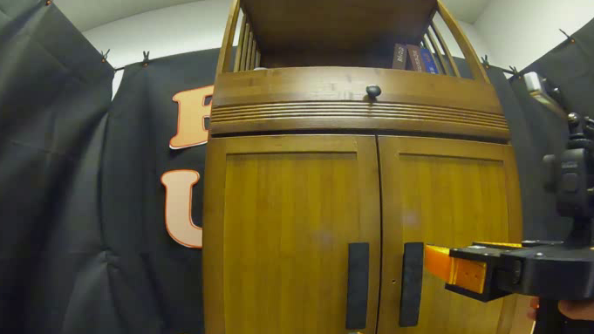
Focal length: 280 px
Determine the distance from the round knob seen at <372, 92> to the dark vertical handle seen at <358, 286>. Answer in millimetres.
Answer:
361 mm
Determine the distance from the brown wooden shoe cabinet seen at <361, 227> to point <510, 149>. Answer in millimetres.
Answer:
353 mm
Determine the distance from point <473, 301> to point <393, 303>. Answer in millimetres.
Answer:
158 mm
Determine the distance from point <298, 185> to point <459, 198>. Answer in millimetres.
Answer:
277 mm
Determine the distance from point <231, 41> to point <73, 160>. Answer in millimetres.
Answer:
769 mm
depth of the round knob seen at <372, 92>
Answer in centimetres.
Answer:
46.4 cm
